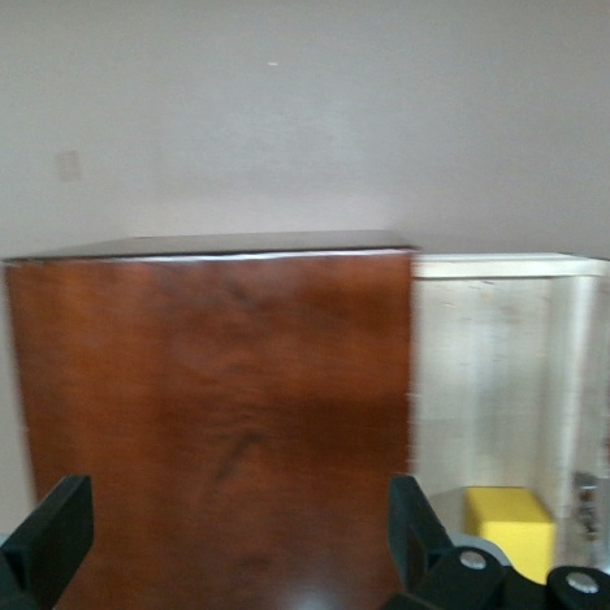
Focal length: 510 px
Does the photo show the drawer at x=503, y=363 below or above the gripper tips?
above
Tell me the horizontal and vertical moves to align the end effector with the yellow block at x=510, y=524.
7.0 in to the right, 4.3 in down
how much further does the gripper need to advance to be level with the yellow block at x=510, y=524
7.1 in
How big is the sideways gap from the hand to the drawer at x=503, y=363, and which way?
7.4 in to the right
